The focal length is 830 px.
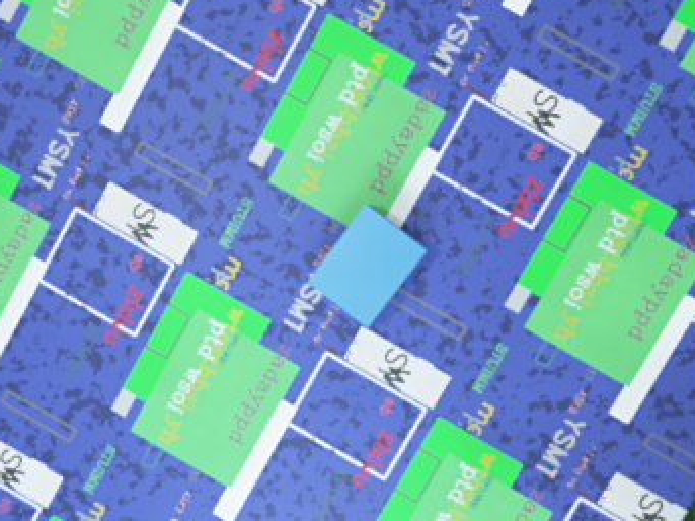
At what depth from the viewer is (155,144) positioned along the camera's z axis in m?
0.450

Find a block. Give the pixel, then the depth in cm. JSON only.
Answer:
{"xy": [367, 266], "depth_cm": 41.9}

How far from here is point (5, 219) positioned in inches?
18.03

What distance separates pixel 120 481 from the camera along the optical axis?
0.463 meters

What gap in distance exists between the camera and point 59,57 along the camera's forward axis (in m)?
0.450

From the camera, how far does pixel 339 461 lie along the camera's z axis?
0.454 metres
